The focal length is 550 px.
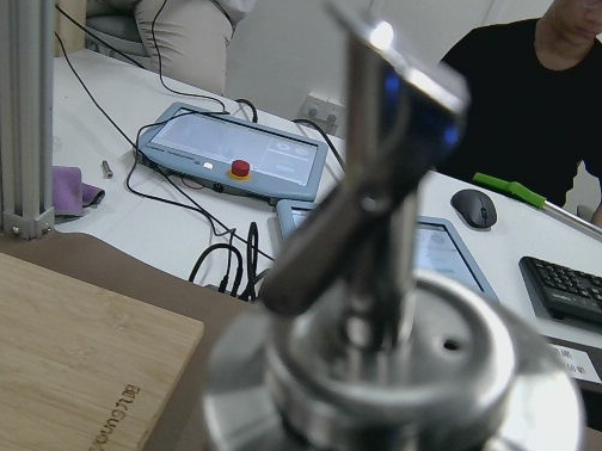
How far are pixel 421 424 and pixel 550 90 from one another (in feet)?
4.519

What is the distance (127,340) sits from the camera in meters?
0.430

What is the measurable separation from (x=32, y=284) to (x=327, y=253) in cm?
39.8

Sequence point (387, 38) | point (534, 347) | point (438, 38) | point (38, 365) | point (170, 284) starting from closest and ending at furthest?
point (387, 38) < point (534, 347) < point (38, 365) < point (170, 284) < point (438, 38)

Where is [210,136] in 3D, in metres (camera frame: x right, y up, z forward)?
(-0.153, 0.151, 0.949)

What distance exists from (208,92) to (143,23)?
333 mm

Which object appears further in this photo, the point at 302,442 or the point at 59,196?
the point at 59,196

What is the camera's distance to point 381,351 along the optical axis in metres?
0.138

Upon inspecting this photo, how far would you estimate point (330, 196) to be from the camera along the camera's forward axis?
12.8 cm

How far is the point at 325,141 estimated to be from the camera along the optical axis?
1054 mm

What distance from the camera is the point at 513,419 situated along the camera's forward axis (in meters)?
0.132

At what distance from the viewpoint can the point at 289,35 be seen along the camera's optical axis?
227.7cm

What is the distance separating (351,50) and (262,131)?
90.8 centimetres

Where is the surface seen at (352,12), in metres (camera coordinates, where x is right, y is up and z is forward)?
(0.011, 0.046, 0.122)

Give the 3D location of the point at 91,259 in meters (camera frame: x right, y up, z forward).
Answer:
(-0.191, -0.031, 0.504)

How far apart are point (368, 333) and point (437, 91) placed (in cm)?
6.0

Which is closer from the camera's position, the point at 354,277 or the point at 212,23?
the point at 354,277

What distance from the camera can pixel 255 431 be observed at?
0.448 feet

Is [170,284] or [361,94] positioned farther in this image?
[170,284]

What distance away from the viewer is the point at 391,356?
0.449 ft

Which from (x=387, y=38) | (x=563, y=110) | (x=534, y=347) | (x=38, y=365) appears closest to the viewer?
(x=387, y=38)

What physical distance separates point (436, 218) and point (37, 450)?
0.693 metres

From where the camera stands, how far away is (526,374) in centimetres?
14.3
